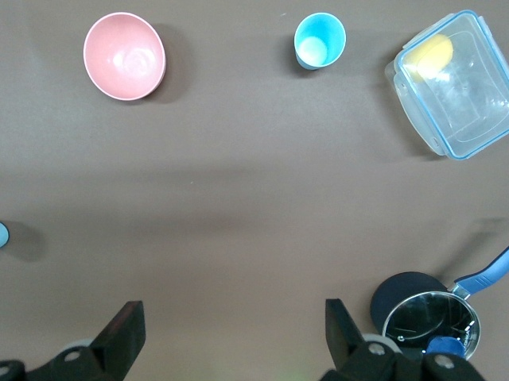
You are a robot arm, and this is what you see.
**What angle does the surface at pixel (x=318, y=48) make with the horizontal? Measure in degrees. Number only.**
1

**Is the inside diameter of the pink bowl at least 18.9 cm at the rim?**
no

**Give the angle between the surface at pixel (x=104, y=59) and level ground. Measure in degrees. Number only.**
46

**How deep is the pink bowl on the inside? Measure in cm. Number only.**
4.0

